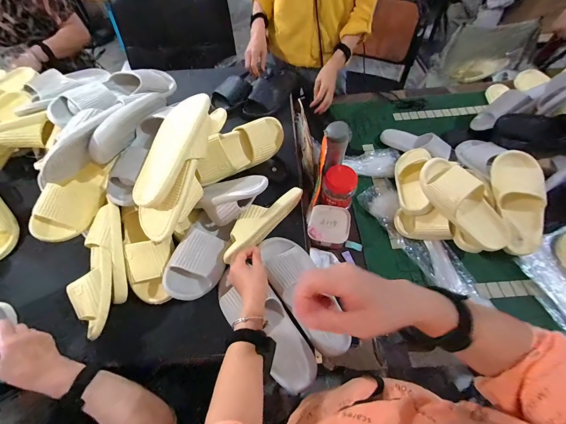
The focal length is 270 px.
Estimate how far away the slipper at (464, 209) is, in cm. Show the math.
Edge pixels: (425, 163), (509, 243)
Real span across the view ~ 30.1 cm
Span in pixels = sqrt((509 - 425)**2 + (243 - 163)**2) = 116 px
Depth = focal length * real span / span in pixels = 270 * 30.1 / 116 = 70.1 cm
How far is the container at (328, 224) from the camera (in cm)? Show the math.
Edge pixels: (329, 205), (329, 248)
Real span across the view ~ 12.3 cm
Span in pixels = 248 - 205 = 43 px
Depth = focal length * real span / span in pixels = 270 * 12.3 / 43 = 77.2 cm
